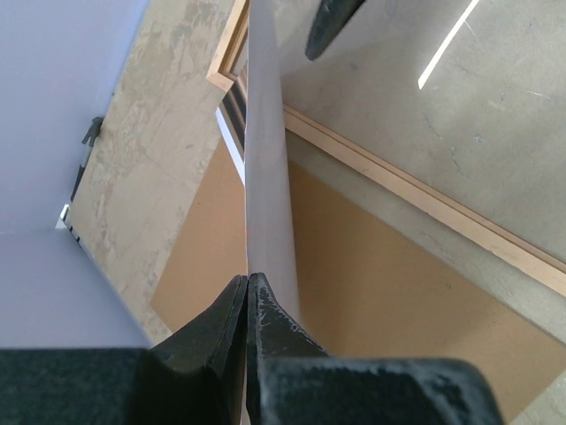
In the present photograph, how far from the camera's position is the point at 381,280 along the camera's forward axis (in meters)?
0.377

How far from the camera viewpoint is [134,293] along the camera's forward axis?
1.916ft

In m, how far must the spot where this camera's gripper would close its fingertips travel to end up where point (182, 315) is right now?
0.418

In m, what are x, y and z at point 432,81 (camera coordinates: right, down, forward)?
(0.133, -0.116, 0.343)

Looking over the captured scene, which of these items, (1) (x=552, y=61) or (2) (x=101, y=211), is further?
(2) (x=101, y=211)

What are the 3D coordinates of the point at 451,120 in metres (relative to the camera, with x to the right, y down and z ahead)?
(0.147, -0.080, 0.336)

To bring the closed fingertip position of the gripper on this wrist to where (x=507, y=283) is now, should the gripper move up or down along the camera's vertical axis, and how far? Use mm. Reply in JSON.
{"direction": "down", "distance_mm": 33}

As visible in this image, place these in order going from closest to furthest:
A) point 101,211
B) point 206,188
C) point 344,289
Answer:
point 344,289 → point 206,188 → point 101,211

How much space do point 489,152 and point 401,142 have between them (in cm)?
7.4

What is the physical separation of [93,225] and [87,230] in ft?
0.066

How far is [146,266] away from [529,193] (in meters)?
0.489

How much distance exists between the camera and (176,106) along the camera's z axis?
0.516m

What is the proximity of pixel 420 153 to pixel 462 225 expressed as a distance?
75 mm

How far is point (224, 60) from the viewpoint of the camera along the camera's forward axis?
448 mm

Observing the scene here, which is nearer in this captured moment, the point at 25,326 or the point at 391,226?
the point at 391,226

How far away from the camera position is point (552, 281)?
11.48 inches

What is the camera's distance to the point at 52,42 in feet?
1.668

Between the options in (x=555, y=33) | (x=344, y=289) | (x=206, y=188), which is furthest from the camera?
(x=206, y=188)

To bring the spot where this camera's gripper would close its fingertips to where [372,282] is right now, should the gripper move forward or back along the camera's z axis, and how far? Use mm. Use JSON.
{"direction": "forward", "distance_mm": 234}

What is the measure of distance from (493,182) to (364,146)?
0.388 feet

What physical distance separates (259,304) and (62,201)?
71.0cm

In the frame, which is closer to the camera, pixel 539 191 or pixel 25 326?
pixel 539 191

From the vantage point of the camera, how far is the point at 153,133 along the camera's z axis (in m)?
0.544

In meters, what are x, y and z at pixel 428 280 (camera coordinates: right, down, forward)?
(0.134, 0.062, 0.353)

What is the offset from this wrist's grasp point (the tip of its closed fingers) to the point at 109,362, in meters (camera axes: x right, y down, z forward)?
(-0.002, -0.014, -0.116)

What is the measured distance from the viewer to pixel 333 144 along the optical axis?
14.93 inches

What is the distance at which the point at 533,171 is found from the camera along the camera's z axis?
0.306m
